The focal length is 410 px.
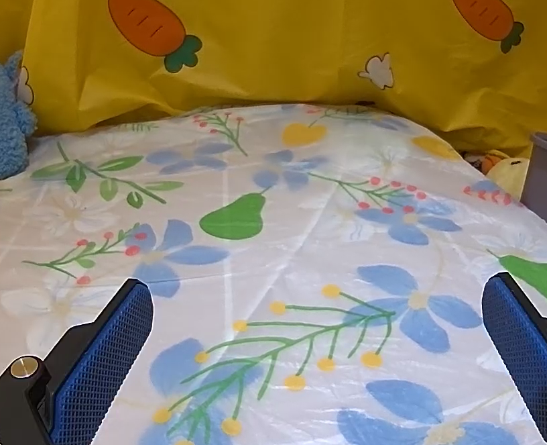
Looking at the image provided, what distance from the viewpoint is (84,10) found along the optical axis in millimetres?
429

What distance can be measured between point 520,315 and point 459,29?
0.668 m

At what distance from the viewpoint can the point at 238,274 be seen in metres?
0.321

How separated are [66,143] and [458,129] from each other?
0.644m

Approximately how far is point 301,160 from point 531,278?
0.977 ft

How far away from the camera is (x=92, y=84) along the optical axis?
0.501 m

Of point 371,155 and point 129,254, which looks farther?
point 371,155

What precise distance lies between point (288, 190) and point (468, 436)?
0.306 metres

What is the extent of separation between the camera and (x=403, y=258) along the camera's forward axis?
13.25 inches

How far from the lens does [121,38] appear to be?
527 mm

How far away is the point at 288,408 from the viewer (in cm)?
21.8

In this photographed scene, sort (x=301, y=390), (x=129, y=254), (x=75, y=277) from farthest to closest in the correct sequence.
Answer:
(x=129, y=254) > (x=75, y=277) > (x=301, y=390)

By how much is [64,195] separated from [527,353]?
447mm

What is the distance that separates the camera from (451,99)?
647mm

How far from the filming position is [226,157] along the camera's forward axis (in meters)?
0.504

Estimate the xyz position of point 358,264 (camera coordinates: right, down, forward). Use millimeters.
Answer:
(70, 35, 331)

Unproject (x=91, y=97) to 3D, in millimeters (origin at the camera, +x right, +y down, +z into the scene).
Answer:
(-251, -160, 497)

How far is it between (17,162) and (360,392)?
1.507 ft

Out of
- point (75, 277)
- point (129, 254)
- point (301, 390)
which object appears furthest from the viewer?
point (129, 254)

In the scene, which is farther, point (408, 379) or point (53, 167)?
point (53, 167)

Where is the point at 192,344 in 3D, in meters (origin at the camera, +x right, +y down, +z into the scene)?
(-0.054, 0.081, 0.257)

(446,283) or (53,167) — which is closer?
(446,283)

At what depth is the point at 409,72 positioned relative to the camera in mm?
586
